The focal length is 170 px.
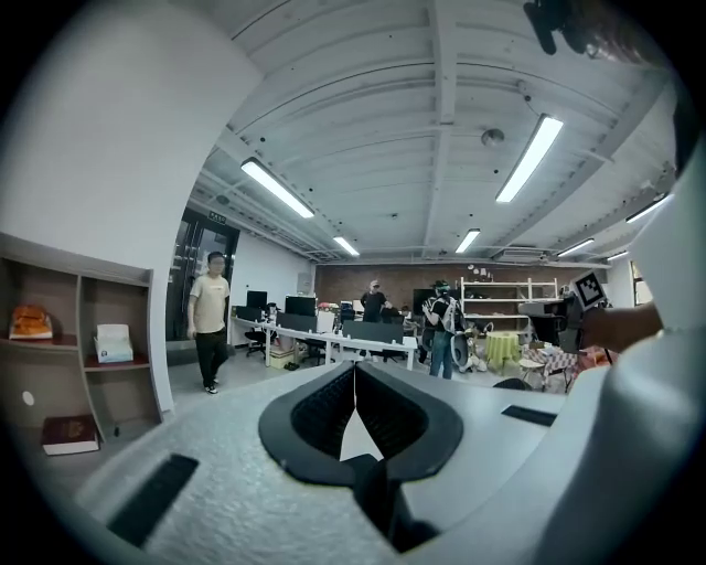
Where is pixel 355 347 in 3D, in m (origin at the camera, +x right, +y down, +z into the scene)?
(0.037, 0.883, 2.104)

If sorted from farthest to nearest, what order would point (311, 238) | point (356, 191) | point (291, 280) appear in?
point (291, 280) > point (311, 238) > point (356, 191)

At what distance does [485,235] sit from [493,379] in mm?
3022

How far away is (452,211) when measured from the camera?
8.305 feet

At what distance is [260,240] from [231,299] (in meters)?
1.63

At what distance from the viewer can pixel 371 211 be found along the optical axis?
2.87m

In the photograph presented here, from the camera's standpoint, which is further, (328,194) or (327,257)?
(327,257)

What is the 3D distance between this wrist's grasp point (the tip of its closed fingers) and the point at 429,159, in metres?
2.24

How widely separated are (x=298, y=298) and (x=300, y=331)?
0.54 m

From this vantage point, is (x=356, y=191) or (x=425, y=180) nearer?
(x=425, y=180)

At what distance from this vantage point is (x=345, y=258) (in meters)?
5.33

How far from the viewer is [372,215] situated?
301.9 centimetres

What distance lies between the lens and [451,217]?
2748 millimetres

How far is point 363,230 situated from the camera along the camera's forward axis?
144.21 inches

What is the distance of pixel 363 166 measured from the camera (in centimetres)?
181.3

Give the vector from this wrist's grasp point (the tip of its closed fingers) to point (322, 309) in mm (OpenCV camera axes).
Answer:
(-478, 405, 2433)

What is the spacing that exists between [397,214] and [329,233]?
1453mm

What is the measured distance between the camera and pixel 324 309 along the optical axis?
99.67 inches

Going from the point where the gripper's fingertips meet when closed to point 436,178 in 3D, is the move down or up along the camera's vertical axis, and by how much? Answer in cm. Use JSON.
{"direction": "up", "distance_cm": 122.8}

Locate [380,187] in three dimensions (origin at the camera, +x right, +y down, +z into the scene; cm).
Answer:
(38.8, -133.5, 219.3)

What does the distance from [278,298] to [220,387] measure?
2895 millimetres

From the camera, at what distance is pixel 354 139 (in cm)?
143.0

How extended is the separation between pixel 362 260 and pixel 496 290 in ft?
13.43

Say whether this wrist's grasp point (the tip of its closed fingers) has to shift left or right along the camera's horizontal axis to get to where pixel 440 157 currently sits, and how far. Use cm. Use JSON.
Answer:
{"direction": "right", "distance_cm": 86.0}

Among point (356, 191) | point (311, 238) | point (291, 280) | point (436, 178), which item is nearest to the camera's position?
point (436, 178)

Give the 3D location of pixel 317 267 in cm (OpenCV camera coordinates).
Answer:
(-124.7, -43.6, 572.6)

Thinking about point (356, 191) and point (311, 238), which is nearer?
point (356, 191)
